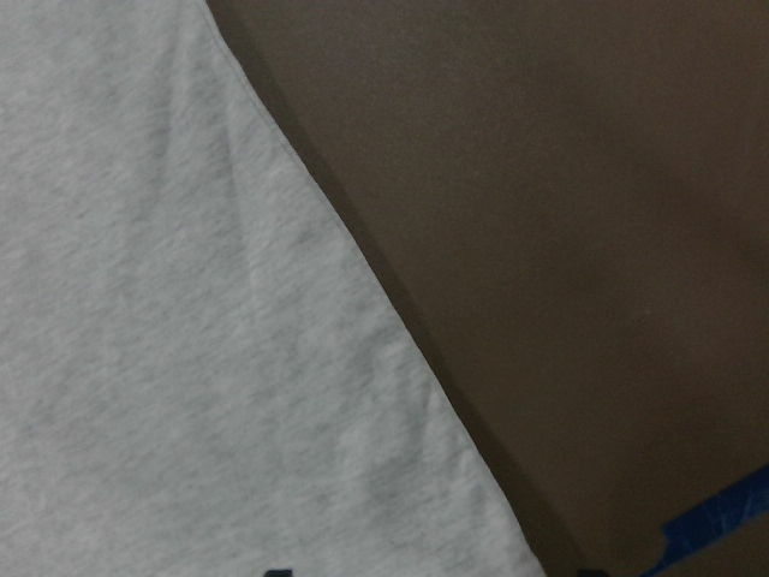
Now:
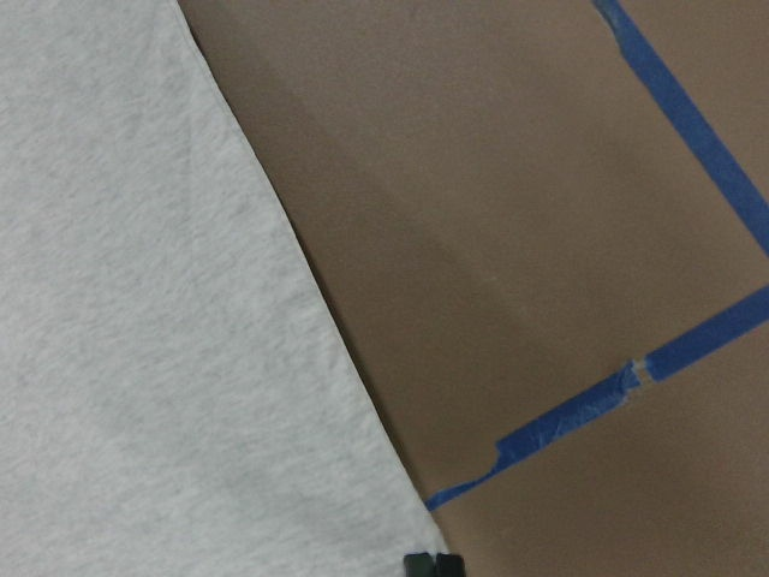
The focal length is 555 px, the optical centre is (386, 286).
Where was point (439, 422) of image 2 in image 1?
[578, 499]
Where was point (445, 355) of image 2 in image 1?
[581, 409]
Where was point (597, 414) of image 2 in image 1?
out of view
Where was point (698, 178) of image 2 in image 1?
out of view
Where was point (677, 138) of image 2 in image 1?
out of view
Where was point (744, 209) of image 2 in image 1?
out of view
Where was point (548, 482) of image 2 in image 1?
out of view
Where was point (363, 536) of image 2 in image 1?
out of view
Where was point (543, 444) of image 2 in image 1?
[725, 529]
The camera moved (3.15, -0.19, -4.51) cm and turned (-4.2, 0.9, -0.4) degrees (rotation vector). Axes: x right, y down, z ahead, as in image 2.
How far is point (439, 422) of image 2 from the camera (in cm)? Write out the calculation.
In image 1: (578, 499)
Lens distortion: small
Without the rotation = (578, 499) rotated by (4.2, -0.9, 0.4) degrees = (562, 454)
Shift in x = 562 − 439 = 123 px
Pixels from centre = 562 − 386 = 176 px
Depth = (focal length × move right − pixels from centre × move ahead) ÷ shift = (555 × 3.15 − 176 × (-4.51)) ÷ 123 = (1748.25 − (-793.76)) ÷ 123 = 2542.01 ÷ 123 = 20.7 cm
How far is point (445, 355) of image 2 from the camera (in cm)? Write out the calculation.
In image 1: (581, 409)
Lens distortion: small
Without the rotation = (581, 409) rotated by (4.2, -0.9, 0.4) degrees = (568, 368)
Shift in x = 568 − 445 = 123 px
Pixels from centre = 568 − 386 = 182 px
Depth = (focal length × move right − pixels from centre × move ahead) ÷ shift = (555 × 3.15 − 182 × (-4.51)) ÷ 123 = (1748.25 − (-820.82)) ÷ 123 = 2569.07 ÷ 123 = 20.9 cm
